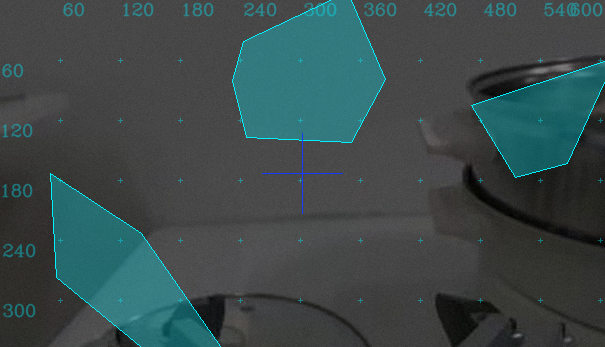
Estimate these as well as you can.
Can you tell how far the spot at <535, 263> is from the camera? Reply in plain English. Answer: In camera coordinates, the spot at <535, 263> has a depth of 32.3 centimetres.
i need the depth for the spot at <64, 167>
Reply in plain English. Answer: The spot at <64, 167> sits 75.7 centimetres from the camera.
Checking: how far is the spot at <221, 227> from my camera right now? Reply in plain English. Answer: Relative to the camera, the spot at <221, 227> sits at a depth of 74.5 centimetres.
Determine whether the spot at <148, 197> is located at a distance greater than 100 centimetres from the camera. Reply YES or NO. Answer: NO
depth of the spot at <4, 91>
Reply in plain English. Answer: The spot at <4, 91> lies at roughly 73.0 centimetres from the camera.
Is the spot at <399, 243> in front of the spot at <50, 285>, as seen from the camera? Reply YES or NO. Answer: YES
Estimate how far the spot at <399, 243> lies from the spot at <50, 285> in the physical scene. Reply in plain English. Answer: From the spot at <50, 285> to the spot at <399, 243> it is 54.7 centimetres.
